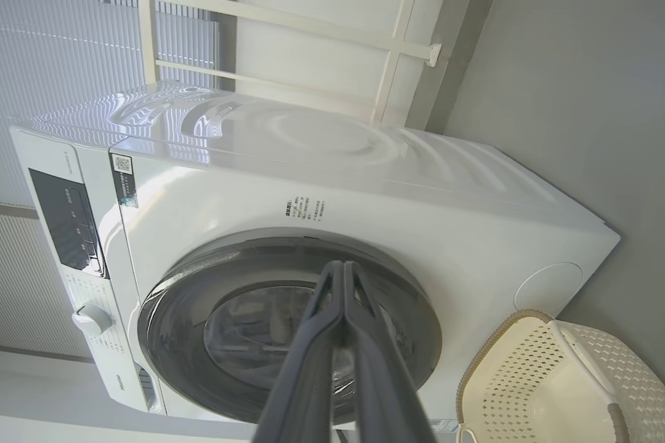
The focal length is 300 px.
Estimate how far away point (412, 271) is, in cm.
42.2
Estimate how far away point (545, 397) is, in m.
0.51
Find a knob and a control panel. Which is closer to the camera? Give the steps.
Knob: at (92, 319), depth ~ 45.1 cm
Control panel: at (67, 221), depth ~ 37.3 cm
Comparison: 37.3 < 45.1
Closer: control panel
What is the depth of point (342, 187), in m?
0.36
